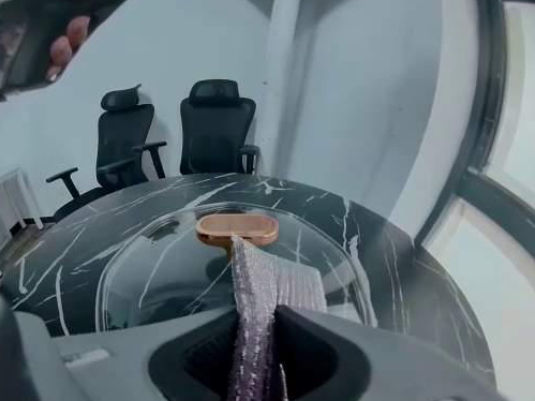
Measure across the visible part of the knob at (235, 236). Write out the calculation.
True size ≈ 6.7 cm
Edge pixels: (197, 236), (277, 236)
Size in the image = 277 - 197 = 80 px
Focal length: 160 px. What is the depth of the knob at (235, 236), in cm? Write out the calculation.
Depth = focal length * true size / size in the image = 160 * 6.7 / 80 = 13.4 cm
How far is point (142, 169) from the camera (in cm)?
87.9
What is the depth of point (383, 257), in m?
0.235
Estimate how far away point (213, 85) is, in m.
0.824
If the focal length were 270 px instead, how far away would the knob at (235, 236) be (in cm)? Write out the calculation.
Depth = focal length * true size / size in the image = 270 * 6.7 / 80 = 22.6 cm
